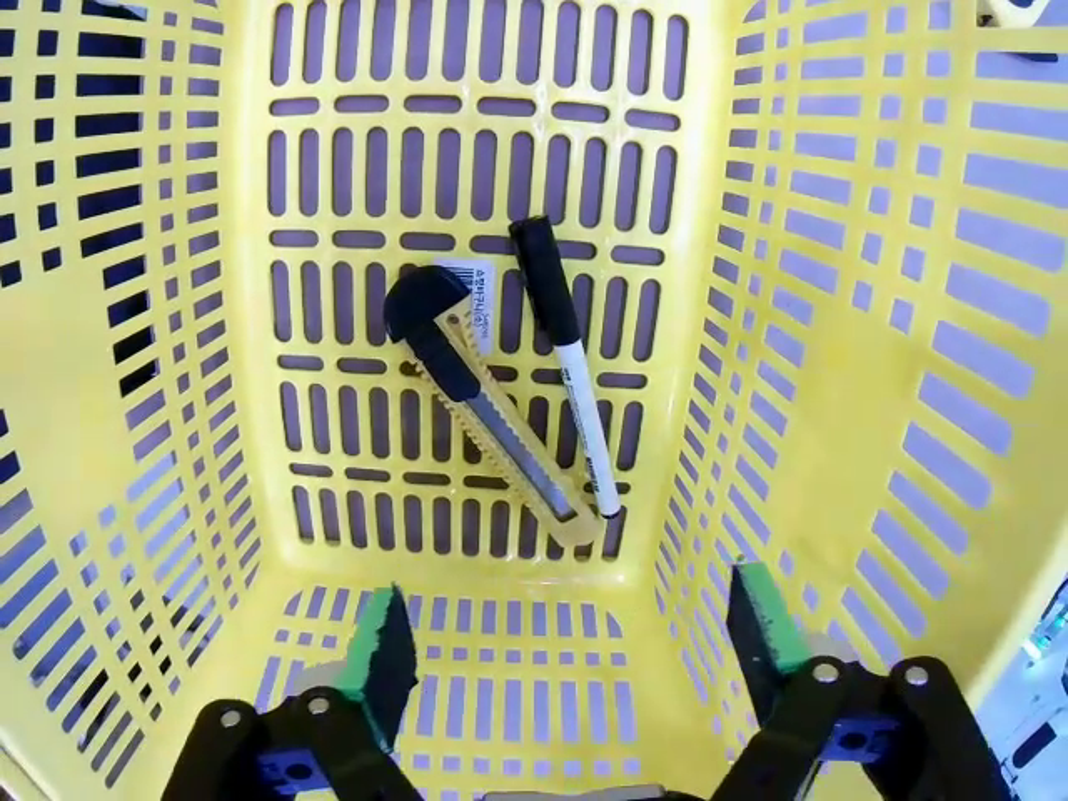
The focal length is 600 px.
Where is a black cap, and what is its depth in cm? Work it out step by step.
Location: (531, 234)
Edge pixels: (527, 218), (564, 345)
Span in the image = √((564 − 527)² + (345 − 218)²) = 132 px
Real span ≈ 5.0 cm
Distance = focal length × real span / span in the image = 600 × 5.0 / 132 = 22.7 cm
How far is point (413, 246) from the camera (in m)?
0.23
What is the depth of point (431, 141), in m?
0.21
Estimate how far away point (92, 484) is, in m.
0.15
